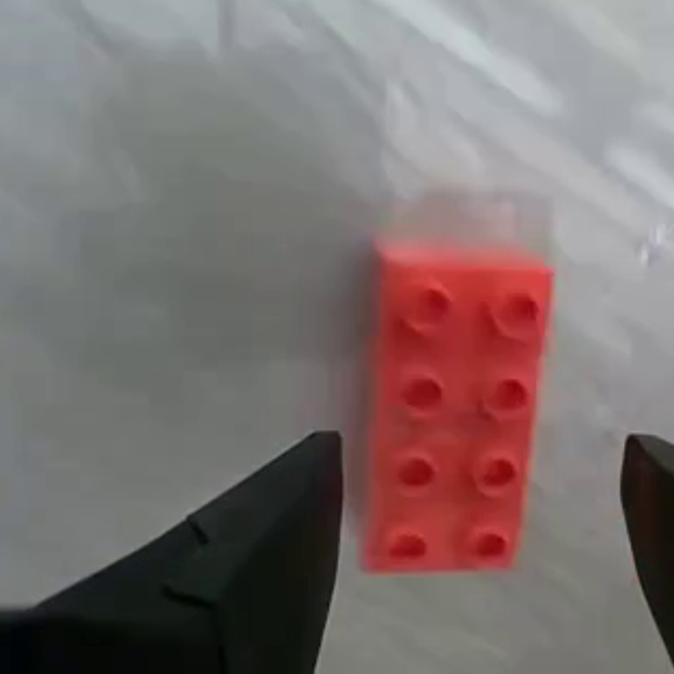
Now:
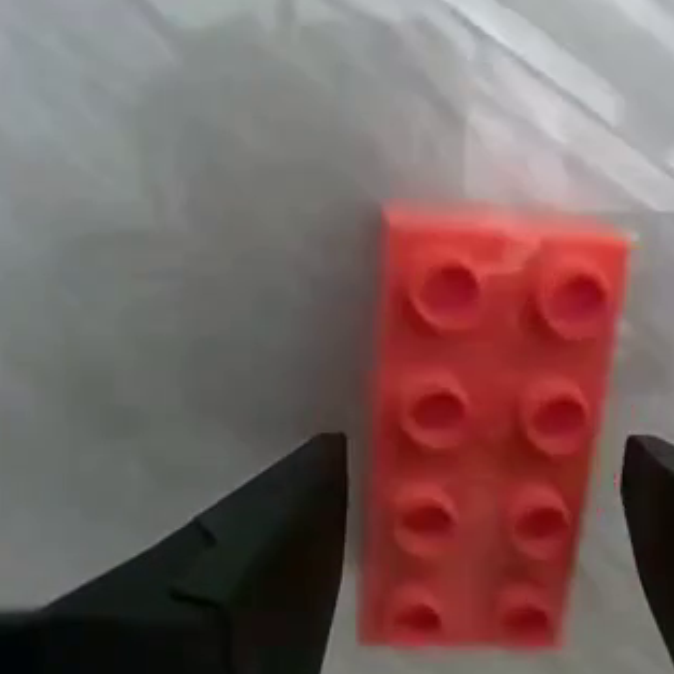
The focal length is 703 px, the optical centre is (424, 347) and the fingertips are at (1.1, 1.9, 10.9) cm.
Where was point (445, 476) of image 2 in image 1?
[428, 440]
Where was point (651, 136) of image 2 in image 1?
[591, 145]
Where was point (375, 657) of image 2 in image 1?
[376, 581]
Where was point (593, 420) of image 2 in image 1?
[533, 397]
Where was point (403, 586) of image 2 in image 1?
[396, 526]
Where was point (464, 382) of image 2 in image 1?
[441, 372]
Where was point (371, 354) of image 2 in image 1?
[370, 352]
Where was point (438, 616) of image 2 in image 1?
[424, 544]
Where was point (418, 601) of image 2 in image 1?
[409, 533]
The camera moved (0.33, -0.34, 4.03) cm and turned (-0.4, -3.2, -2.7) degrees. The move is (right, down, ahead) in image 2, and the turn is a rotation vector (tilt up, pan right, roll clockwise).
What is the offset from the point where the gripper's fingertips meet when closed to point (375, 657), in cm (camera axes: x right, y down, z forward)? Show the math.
Match in image 1: (376, 581)
Lens distortion: small
With the camera's turn undone = (376, 581) rotated by (0.4, 3.2, 2.7) degrees = (405, 573)
Disparity in y = 573 - 657 = -84 px
Pixels from centre = 573 - 347 = 226 px
Depth = (focal length * move down - pixels from centre * move ahead) / disparity = (703 * (-0.34) - 226 * 4.03) / (-84) = (-239.02 - 910.78) / (-84) = -1149.8 / (-84) = 13.7 cm
Right of the camera = (x - centre x) * depth / focal length = (375 - 424) * 13.7 / 703 = -1.0 cm
Down from the camera = (y - centre y) * depth / focal length = (657 - 347) * 13.7 / 703 = 6.0 cm
From the fingertips = (right, down, depth) - fingertips = (-1.0, 6.0, 13.7) - (1.1, 1.9, 10.9) = (-2.1, 4.1, 2.8) cm
Between the fingers? no
